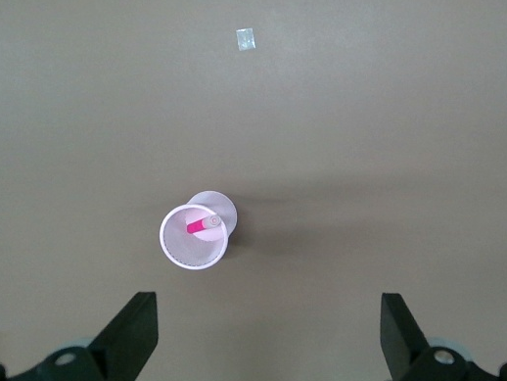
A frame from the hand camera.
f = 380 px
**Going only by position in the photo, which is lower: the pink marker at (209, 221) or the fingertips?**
The fingertips.

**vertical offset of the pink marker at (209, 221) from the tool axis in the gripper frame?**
1.9 inches down.

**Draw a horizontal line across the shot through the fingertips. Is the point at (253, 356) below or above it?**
Below.

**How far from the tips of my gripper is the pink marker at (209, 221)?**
Roughly 13.2 inches.

